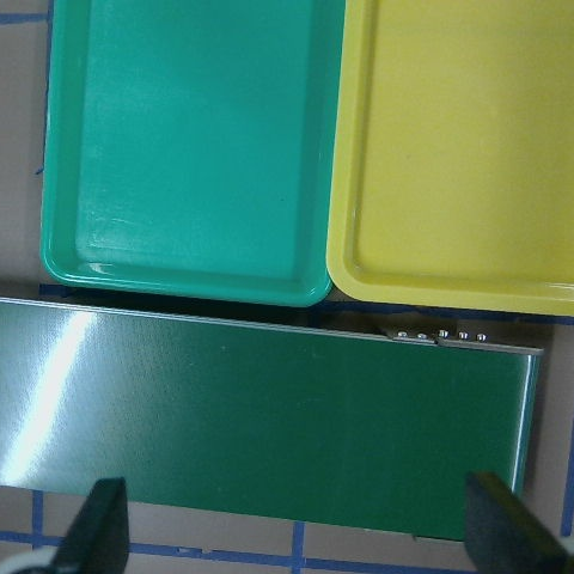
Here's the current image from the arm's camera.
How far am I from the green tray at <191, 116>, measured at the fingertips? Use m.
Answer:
Close to 0.387 m.
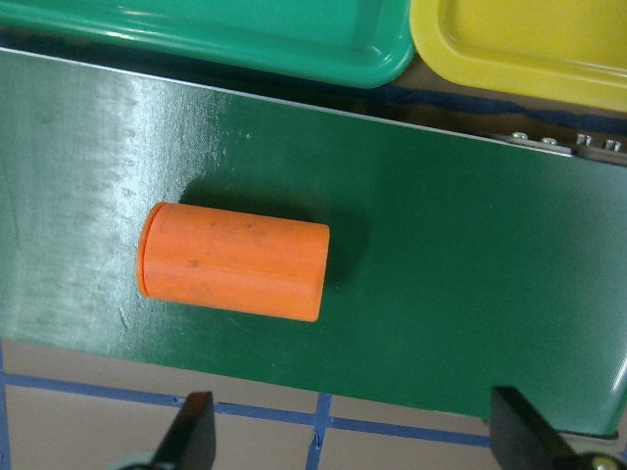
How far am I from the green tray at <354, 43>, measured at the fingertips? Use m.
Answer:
Close to 0.198 m.
